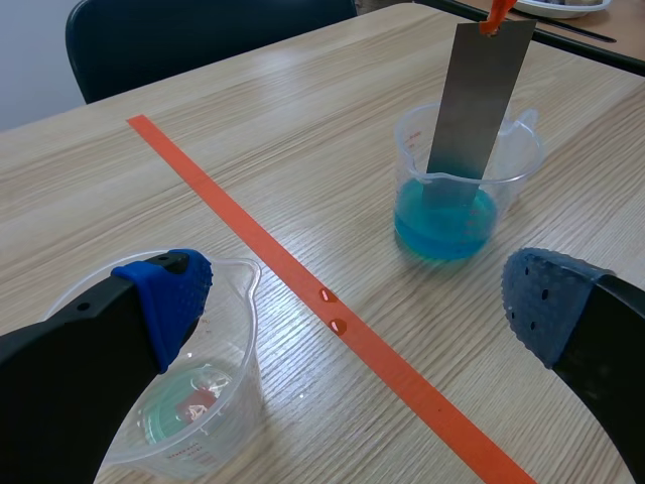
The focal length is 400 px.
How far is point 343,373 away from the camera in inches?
9.45

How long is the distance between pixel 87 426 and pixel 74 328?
0.02 m

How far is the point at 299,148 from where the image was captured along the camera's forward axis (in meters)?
0.40

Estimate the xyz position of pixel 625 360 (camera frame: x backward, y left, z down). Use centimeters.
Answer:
(-7.5, -5.7, 2.1)

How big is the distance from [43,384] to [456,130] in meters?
0.24

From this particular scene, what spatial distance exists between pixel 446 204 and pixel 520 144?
7.2 centimetres

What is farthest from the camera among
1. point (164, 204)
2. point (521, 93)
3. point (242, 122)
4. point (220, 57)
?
point (220, 57)

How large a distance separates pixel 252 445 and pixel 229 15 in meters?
0.56

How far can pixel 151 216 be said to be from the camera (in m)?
0.33

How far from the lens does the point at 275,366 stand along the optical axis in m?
0.24

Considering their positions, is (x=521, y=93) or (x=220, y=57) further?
(x=220, y=57)

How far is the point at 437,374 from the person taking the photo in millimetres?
240

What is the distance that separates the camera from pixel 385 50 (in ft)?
1.83

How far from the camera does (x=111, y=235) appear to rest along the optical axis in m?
0.32

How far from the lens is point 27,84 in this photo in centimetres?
98.5

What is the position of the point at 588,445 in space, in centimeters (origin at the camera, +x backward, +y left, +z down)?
(-21.3, -14.2, 10.6)

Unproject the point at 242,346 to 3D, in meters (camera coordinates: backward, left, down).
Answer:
(-0.252, 0.053, 0.061)

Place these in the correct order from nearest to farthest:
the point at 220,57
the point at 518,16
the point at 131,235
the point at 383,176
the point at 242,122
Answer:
the point at 131,235, the point at 383,176, the point at 242,122, the point at 220,57, the point at 518,16

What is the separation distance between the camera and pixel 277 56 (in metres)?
0.54

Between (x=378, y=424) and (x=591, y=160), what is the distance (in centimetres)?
33.6

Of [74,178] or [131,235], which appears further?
[74,178]

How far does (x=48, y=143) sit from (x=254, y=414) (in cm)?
36.7

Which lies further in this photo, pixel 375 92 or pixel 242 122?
pixel 375 92
